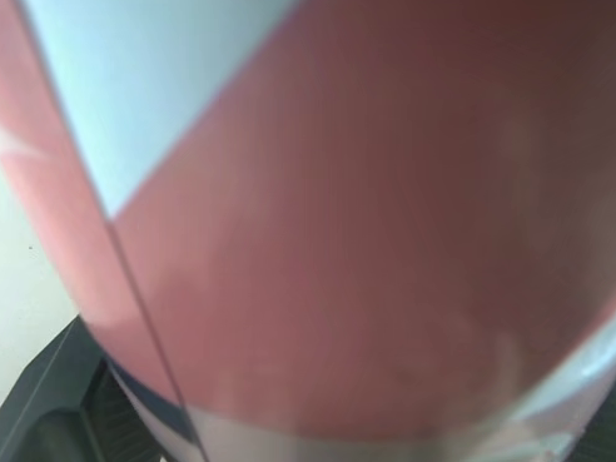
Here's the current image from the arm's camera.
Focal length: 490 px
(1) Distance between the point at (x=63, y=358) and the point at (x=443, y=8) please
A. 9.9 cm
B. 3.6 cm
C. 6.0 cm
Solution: C
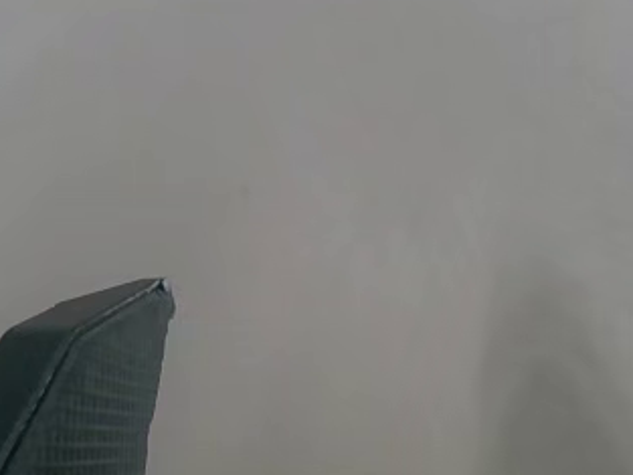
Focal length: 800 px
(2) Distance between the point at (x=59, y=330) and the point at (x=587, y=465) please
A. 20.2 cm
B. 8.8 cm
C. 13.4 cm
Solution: B
